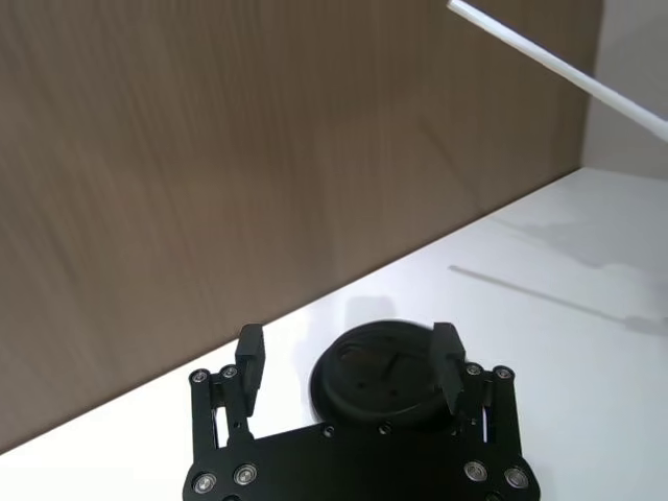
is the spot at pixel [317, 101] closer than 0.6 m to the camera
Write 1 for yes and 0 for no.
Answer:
1
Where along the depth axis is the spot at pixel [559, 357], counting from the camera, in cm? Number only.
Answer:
32.3
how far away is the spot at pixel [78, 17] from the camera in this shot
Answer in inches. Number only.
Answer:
10.4
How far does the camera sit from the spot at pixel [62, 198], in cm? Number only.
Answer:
29.4
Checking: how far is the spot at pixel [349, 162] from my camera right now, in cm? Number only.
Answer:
41.6
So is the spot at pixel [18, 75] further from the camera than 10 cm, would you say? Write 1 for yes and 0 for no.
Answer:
1
